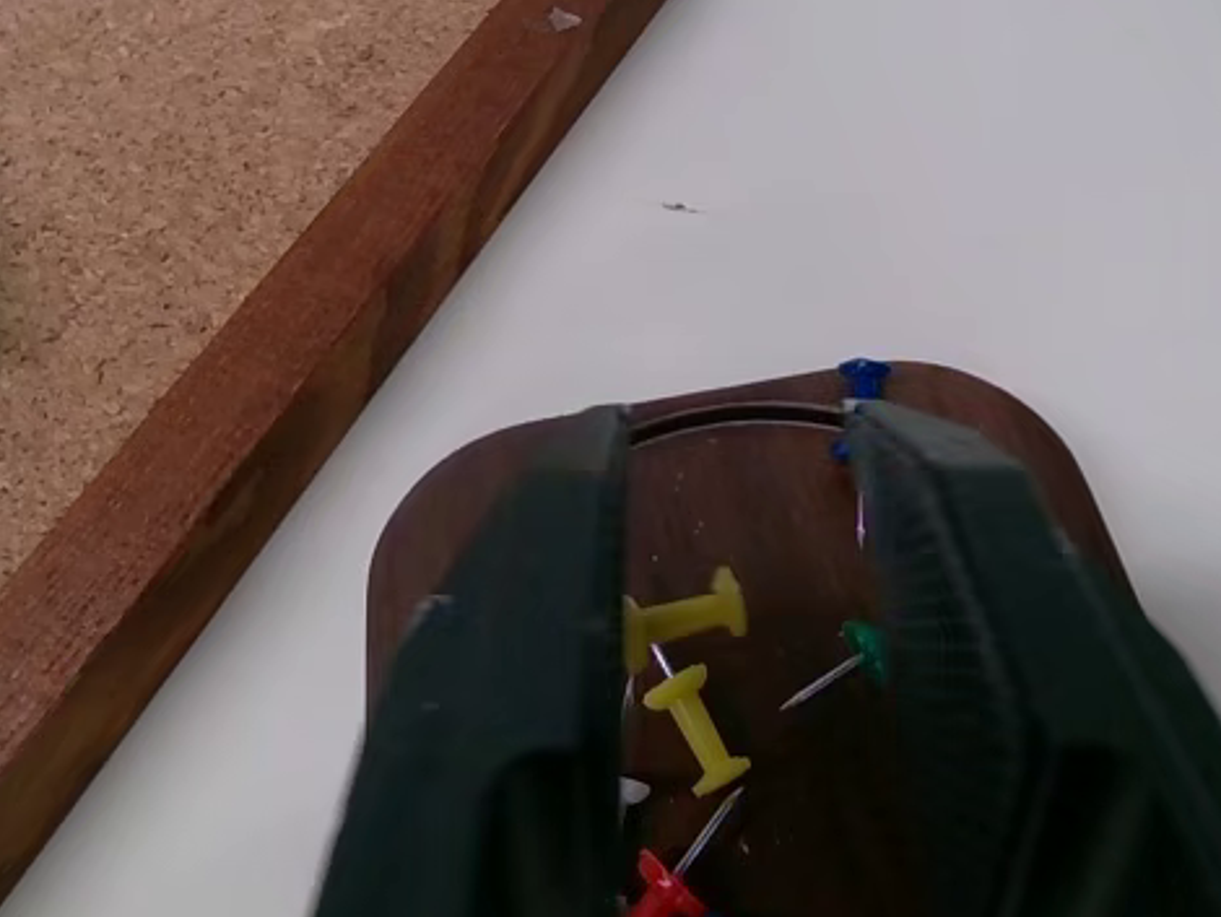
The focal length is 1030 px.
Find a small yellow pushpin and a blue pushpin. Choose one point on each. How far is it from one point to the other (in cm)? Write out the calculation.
Small yellow pushpin: pixel (679, 694), depth ≈ 11.6 cm
Blue pushpin: pixel (863, 372), depth ≈ 13.3 cm
Offset in the image plane ≈ 4.4 cm
Depth offset = 13.3 - 11.6 = 1.7 cm
Total distance = √(offset in the image plane² + depth offset²) = √(4.4² + 1.7²) = 4.7 cm
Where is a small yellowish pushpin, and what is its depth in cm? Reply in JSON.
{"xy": [650, 624], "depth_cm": 12.2}
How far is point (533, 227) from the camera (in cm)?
16.9
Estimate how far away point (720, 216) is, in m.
0.17
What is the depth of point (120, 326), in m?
0.15
